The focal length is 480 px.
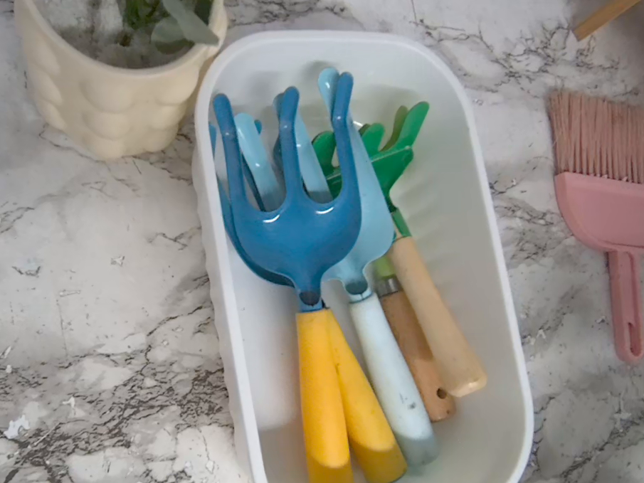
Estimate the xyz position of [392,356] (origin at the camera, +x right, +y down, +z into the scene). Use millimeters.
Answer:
(39, 65, 293)

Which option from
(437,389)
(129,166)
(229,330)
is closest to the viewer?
(229,330)

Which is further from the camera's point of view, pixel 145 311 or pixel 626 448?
pixel 626 448

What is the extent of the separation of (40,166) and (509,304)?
0.271 m

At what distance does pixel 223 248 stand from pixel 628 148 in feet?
1.269

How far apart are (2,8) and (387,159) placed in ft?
0.790

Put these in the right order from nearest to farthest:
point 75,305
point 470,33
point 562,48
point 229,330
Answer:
point 229,330 < point 75,305 < point 470,33 < point 562,48

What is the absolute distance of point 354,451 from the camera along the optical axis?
0.283 meters

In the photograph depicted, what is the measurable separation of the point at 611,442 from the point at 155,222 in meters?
0.371

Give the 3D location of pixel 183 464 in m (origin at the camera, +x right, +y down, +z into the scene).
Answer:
(-0.077, 0.117, 0.248)

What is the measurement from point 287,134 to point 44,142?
0.448 ft

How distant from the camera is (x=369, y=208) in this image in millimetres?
288

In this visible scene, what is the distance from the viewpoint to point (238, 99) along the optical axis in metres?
0.274

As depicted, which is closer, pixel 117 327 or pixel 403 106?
pixel 117 327

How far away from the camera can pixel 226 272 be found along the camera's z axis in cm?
21.8

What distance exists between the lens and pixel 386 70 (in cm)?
30.3

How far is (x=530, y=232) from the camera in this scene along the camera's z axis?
16.15 inches

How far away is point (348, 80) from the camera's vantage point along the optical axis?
27.7 centimetres

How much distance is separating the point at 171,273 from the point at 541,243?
28.6cm

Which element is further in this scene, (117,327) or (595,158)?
(595,158)

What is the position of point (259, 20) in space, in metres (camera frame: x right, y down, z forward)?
(-0.046, -0.136, 0.338)

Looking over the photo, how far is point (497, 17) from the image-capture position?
443 mm

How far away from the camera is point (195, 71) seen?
0.223 m
